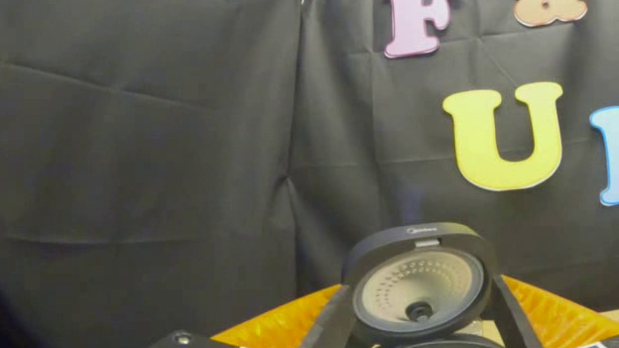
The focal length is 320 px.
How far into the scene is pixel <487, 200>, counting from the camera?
roughly 74.2 cm
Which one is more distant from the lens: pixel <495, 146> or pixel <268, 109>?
pixel <268, 109>
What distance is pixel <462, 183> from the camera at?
roughly 78.8 cm
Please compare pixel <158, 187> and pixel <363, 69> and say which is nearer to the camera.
pixel <158, 187>
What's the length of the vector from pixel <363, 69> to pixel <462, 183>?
roughly 55.5 cm
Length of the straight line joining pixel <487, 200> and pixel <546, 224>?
roughly 17.9 cm
